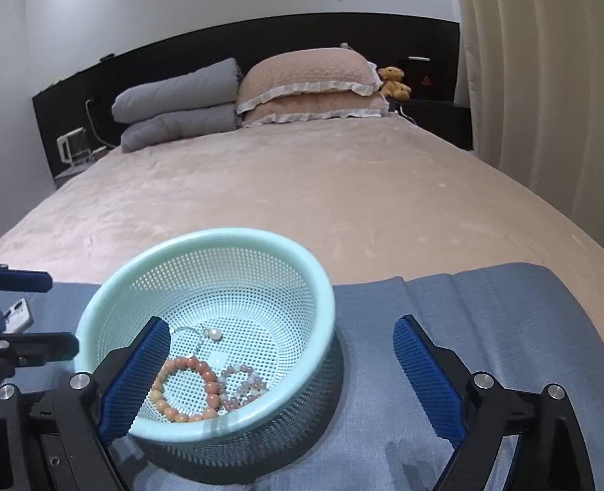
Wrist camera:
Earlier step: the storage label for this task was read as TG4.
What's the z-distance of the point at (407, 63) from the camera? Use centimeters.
142.3 cm
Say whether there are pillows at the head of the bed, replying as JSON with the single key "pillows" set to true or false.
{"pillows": true}
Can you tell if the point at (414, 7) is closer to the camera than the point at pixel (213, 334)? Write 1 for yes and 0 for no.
0
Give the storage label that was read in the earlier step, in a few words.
TG4
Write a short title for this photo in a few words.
Basket of bracelets on a bed
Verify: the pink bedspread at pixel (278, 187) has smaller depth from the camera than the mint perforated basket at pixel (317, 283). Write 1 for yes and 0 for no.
0
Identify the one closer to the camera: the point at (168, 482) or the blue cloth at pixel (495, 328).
The point at (168, 482)
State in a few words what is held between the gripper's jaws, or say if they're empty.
Nothing, the jaws are empty
